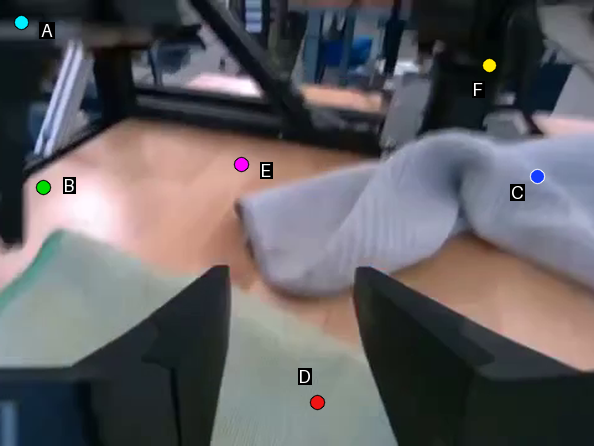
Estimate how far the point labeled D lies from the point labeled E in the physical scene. Approximately 24.3 cm.
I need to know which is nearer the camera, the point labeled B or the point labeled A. That's the point labeled A.
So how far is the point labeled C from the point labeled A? Estimated: 28.9 cm.
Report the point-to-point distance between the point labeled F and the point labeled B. It comes to 38.4 cm.
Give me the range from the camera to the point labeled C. 26.7 cm from the camera.
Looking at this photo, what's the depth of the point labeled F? Estimated at 33.7 cm.
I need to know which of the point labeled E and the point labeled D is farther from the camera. Looks like the point labeled E.
